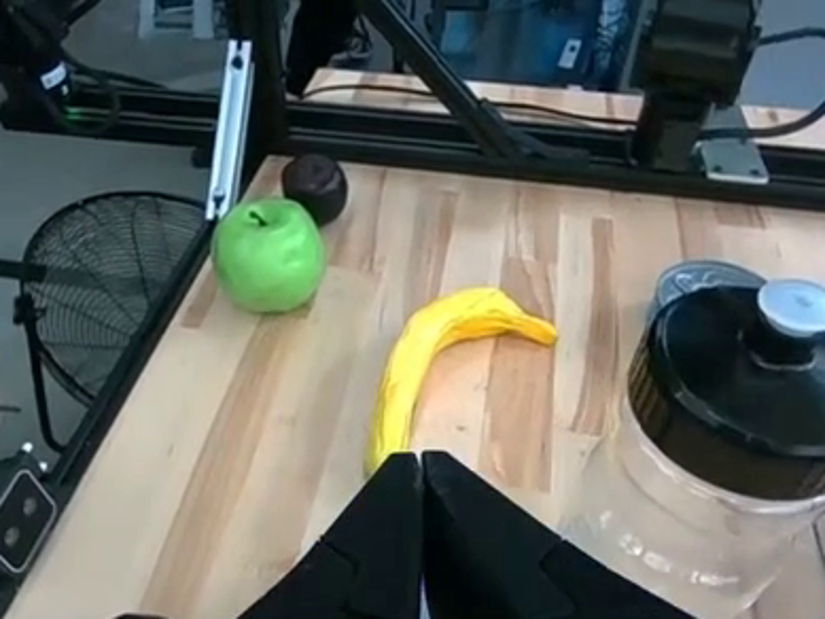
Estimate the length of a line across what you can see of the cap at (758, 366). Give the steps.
Physical size ~ 5.9 cm
Endpoints: (750, 290), (773, 498)
Size in the image = sqrt((773 - 750)**2 + (498 - 290)**2) = 209 px
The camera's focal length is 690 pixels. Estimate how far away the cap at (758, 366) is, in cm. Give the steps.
Distance = focal length * physical size / size in the image = 690 * 5.9 / 209 = 19.5 cm
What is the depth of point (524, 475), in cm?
40.9
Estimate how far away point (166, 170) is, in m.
2.204
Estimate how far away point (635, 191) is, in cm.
60.8
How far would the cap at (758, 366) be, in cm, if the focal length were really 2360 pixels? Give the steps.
Distance = focal length * physical size / size in the image = 2360 * 5.9 / 209 = 66.6 cm
